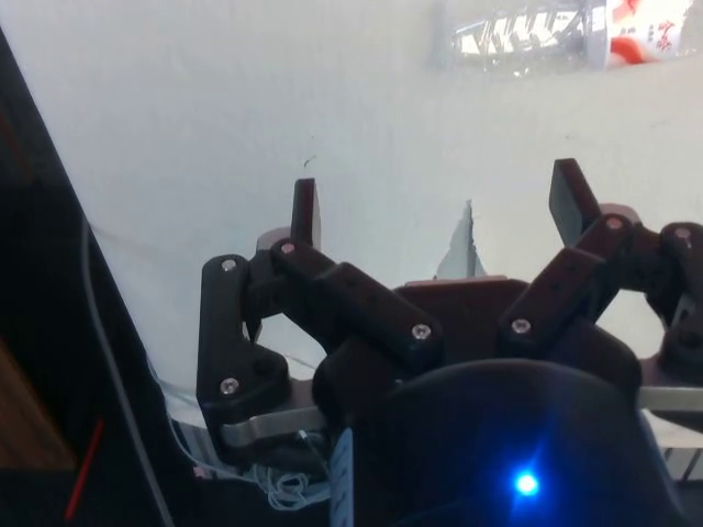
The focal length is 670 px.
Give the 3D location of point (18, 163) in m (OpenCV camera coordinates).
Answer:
(-0.785, -0.263, 1.577)

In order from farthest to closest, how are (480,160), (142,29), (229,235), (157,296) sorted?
(157,296) → (229,235) → (480,160) → (142,29)

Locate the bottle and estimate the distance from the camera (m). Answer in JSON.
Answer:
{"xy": [560, 33], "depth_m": 0.514}

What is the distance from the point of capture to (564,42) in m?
0.520

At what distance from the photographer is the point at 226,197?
639 millimetres

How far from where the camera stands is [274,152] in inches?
23.69

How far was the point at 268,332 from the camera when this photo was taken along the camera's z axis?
76.9 centimetres

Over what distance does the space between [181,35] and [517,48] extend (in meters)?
0.264

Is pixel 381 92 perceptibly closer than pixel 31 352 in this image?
Yes

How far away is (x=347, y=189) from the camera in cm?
62.6

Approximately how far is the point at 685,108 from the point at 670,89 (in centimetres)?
2.4

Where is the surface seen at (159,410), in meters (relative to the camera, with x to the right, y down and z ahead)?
(-0.304, 0.212, 1.055)

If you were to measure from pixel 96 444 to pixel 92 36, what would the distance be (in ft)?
2.484

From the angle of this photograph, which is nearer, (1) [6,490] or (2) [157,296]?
(2) [157,296]

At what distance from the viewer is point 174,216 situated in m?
0.658

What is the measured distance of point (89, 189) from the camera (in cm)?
63.9

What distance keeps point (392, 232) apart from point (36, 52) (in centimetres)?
34.5

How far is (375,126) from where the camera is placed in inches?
22.80
